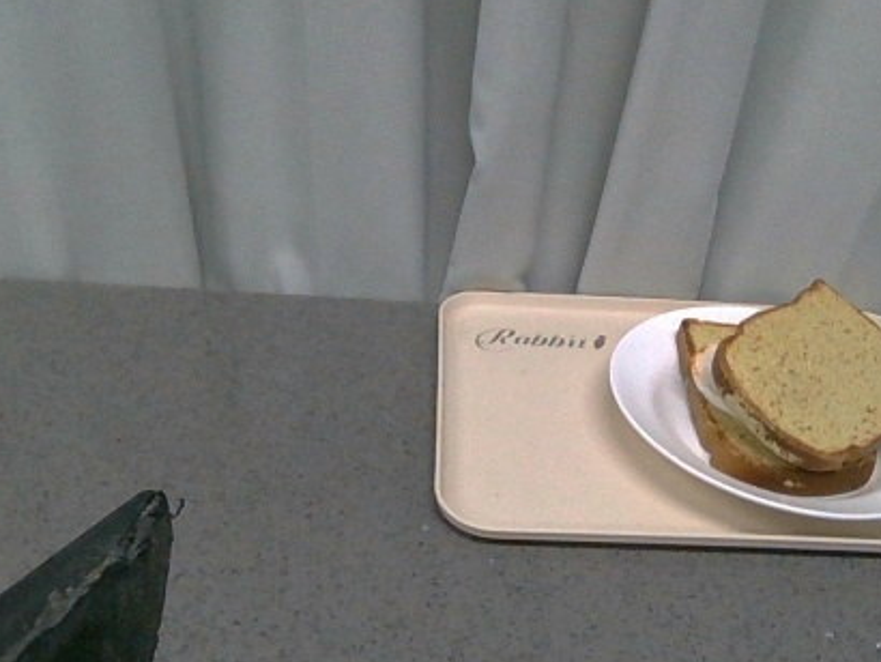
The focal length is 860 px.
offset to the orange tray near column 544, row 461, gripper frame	Right by 54 millimetres, down by 252 millimetres, forward by 359 millimetres.
